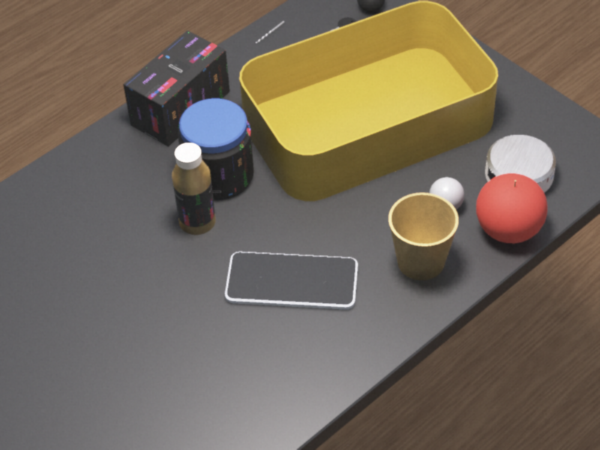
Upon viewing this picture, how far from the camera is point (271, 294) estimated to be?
159.0 centimetres

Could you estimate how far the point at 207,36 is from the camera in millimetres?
3015

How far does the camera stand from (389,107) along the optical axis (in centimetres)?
178.8

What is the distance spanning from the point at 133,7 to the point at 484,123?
1.528m

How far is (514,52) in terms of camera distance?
9.676 ft

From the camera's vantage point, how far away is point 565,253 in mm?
2590

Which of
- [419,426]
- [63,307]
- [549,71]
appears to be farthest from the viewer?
[549,71]

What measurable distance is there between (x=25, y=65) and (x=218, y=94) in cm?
128.4

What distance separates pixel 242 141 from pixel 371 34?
272 millimetres

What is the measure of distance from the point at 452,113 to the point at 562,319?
2.980ft

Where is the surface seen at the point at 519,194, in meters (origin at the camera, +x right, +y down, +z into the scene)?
(0.257, -0.036, 1.587)

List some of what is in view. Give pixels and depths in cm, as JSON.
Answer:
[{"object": "box", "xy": [175, 85], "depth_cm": 172.1}, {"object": "bin", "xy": [367, 98], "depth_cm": 180.0}]

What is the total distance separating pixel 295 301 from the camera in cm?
158.3

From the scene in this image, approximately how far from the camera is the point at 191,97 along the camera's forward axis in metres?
1.747

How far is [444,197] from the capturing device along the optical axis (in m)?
1.642

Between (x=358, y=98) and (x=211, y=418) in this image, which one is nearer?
(x=211, y=418)

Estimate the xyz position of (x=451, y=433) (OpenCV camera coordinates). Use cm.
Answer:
(26.2, 36.1, 234.3)

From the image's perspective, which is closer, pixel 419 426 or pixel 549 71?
pixel 419 426
